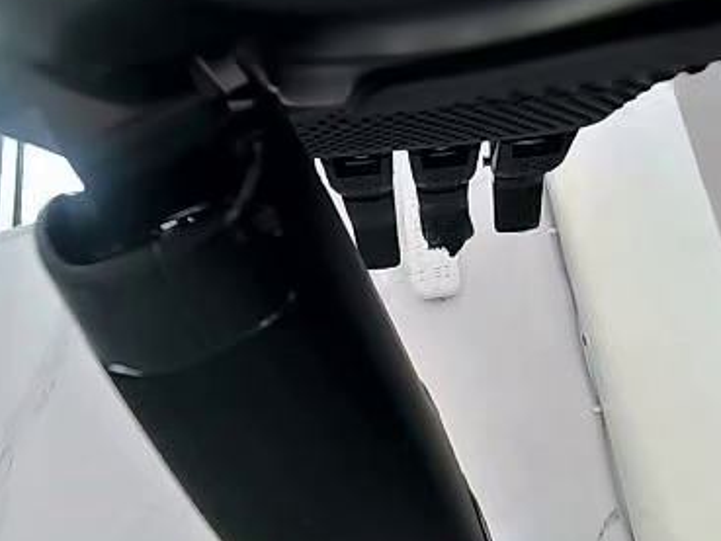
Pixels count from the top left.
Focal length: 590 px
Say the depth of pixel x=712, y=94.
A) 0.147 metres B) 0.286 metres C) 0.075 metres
B) 0.286 metres
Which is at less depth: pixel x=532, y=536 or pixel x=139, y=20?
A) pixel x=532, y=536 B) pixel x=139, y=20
B) pixel x=139, y=20
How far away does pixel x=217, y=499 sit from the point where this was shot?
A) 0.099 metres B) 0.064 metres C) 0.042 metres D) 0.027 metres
B) 0.064 metres
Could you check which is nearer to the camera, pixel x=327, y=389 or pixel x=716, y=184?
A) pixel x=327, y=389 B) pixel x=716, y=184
A) pixel x=327, y=389
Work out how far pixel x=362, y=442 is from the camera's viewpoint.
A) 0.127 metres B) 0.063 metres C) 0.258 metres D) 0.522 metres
B) 0.063 metres
